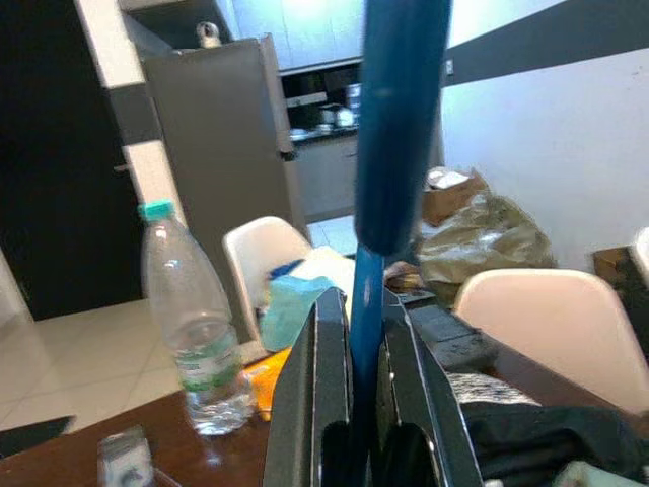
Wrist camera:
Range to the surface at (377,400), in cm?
About 7.7 centimeters.
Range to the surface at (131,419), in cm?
About 51.4 centimeters.
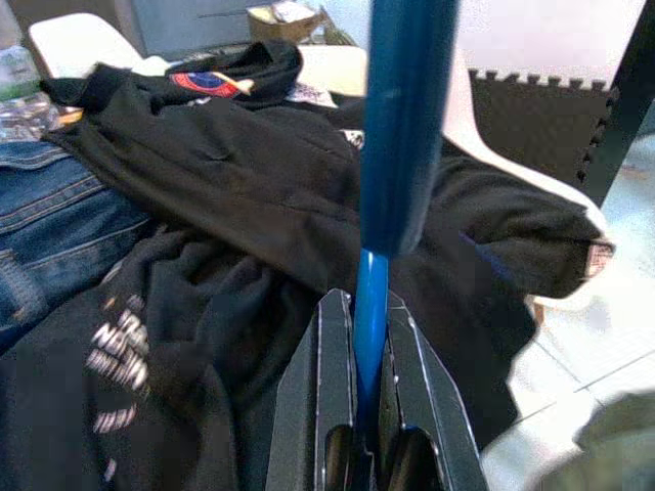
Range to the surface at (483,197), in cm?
About 36.9 centimeters.
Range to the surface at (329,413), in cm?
About 6.8 centimeters.
